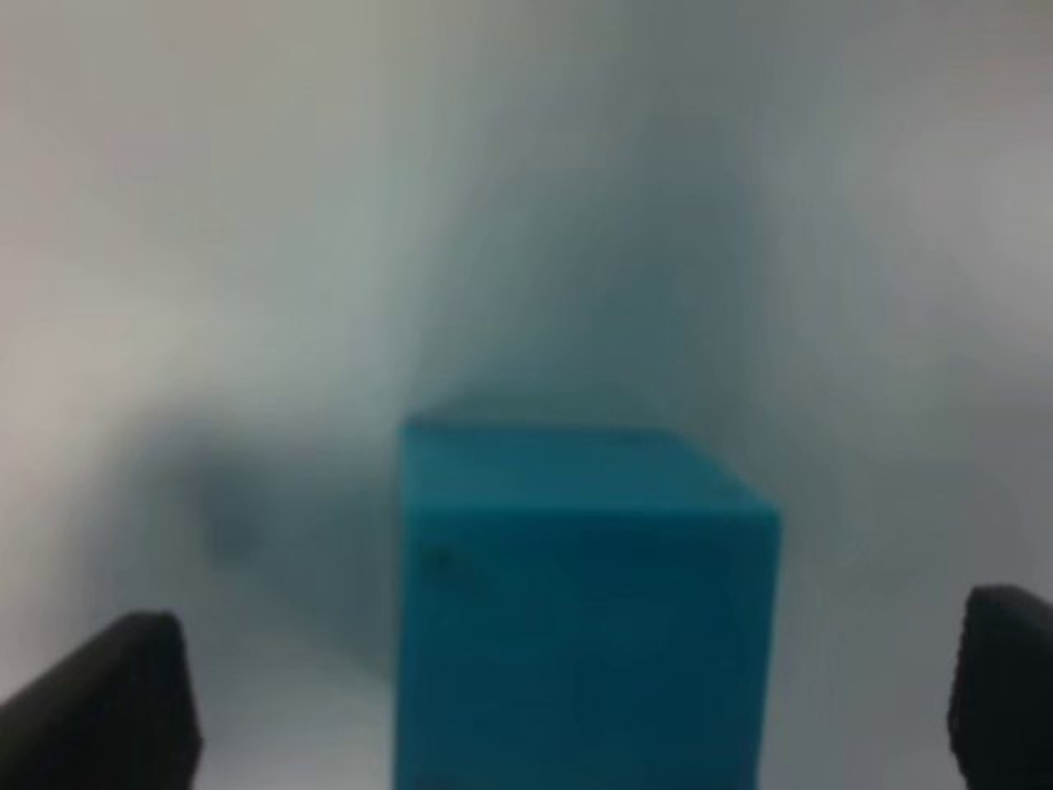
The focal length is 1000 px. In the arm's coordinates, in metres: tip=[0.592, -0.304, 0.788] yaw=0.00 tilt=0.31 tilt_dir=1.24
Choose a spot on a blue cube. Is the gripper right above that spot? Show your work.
Blue cube: at (584, 603)
Spot straight below the gripper: (550, 646)
Error right in the picture ≈ 0.000 m
Error up in the picture ≈ 0.011 m
Picture right, in the arm's axes = (cos(yaw), sin(yaw)) = (cos(0.00), sin(0.00)) = (1.000, 0.000)
Picture up, in the arm's axes = (-sin(yaw), cos(yaw)) = (0.000, 1.000)
Move = error right · picture right + error up · picture up = 0.000 · (1.000, 0.000) + 0.011 · (0.000, 1.000) = (0.000, 0.011) m
Target = tip + move = (0.592, -0.304) + (0.000, 0.011) = (0.592, -0.293) m
Distance to move = √(0.000² + 0.011²) = 0.011 m
Lined up (within 0.02 m)? 0.011 < 0.02, so yes
